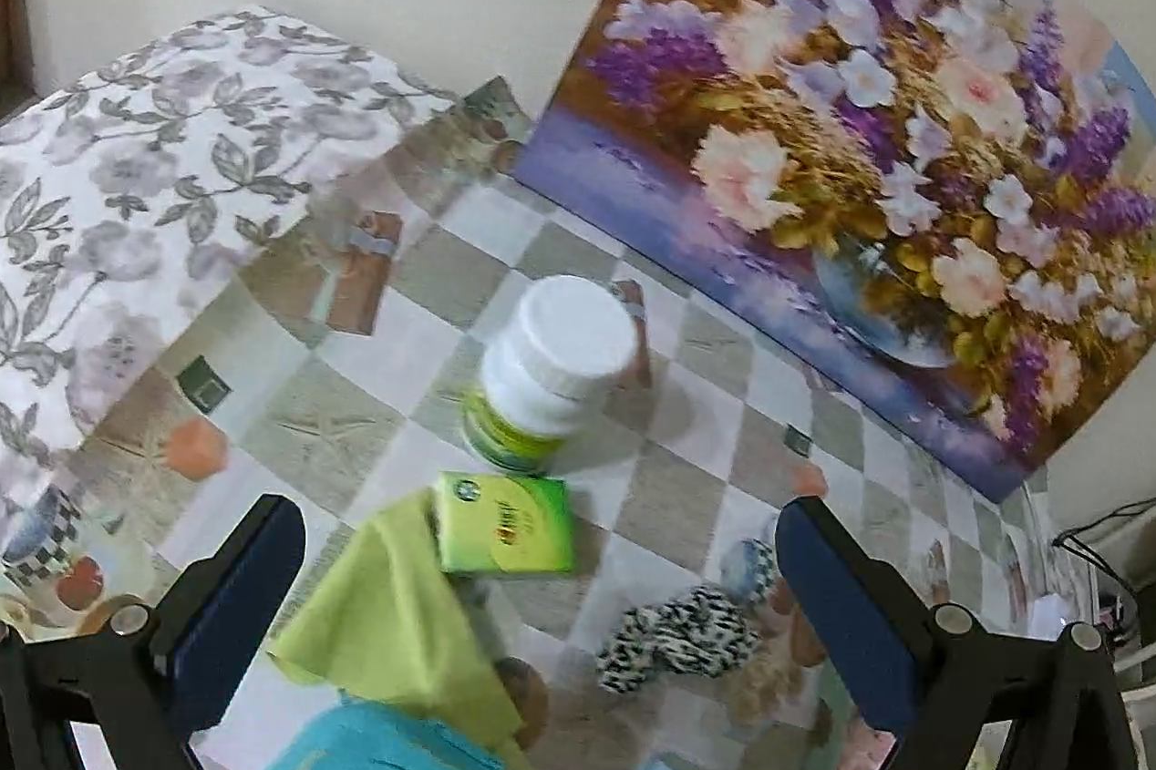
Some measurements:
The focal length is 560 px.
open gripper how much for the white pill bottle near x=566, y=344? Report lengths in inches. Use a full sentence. The true width of the white pill bottle near x=566, y=344 is 2.1 inches.
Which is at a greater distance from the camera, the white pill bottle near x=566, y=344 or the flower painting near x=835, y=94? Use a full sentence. Given the white pill bottle near x=566, y=344 and the flower painting near x=835, y=94, the farther one from the lens is the flower painting.
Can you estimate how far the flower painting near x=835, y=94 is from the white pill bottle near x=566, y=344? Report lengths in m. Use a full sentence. Measured in 3D, the distance from the white pill bottle near x=566, y=344 to the flower painting near x=835, y=94 is 0.276 meters.
